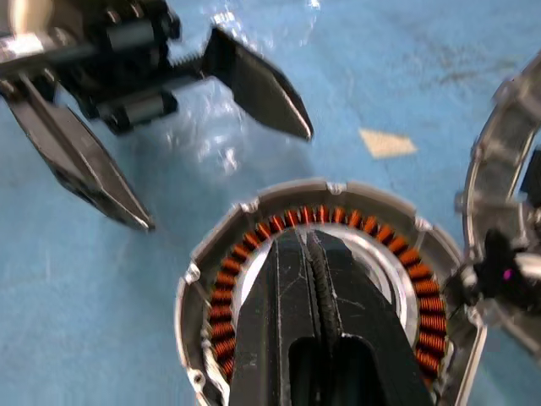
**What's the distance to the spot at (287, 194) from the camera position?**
Approx. 12.3 cm.

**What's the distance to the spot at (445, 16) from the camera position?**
Approx. 31.8 cm.

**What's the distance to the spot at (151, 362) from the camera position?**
Approx. 13.9 cm.

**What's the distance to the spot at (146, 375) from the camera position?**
Approx. 13.6 cm.

